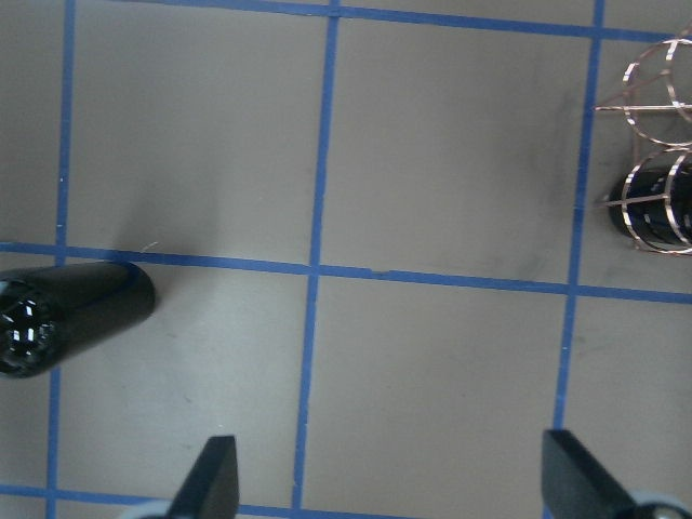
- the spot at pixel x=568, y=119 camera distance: 466 mm
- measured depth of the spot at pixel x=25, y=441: 487 mm
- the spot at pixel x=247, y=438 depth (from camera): 486 mm
